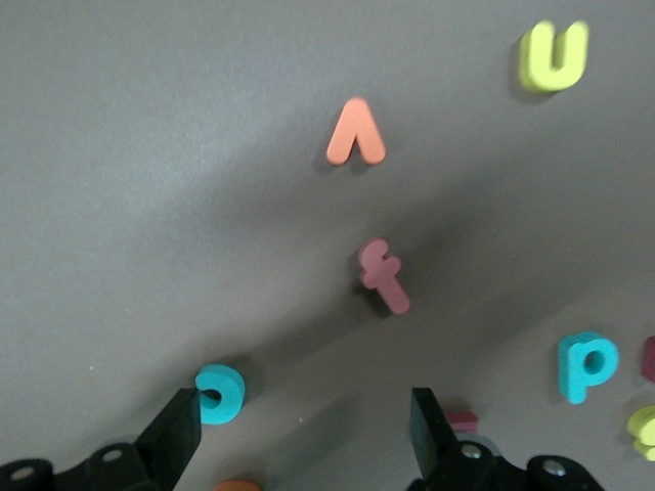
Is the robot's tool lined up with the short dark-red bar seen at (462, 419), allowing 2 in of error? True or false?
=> false
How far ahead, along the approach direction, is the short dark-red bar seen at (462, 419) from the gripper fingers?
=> approx. 16 mm
